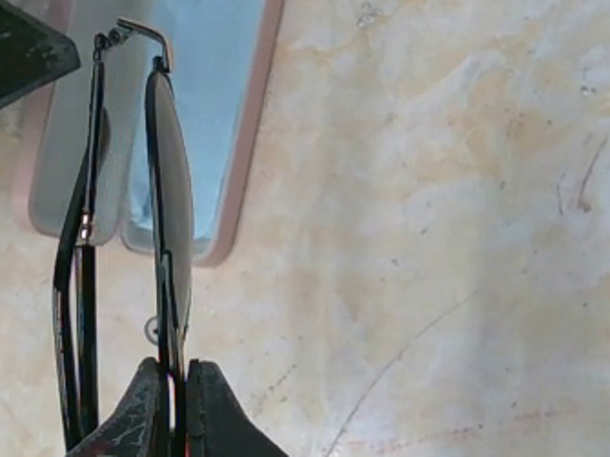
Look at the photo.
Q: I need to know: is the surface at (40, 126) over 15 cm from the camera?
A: yes
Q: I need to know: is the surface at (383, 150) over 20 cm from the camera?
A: yes
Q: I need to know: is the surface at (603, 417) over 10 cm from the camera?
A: yes
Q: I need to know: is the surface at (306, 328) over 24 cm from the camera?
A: yes
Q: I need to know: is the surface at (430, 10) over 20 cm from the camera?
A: yes
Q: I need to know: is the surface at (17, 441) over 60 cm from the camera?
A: no
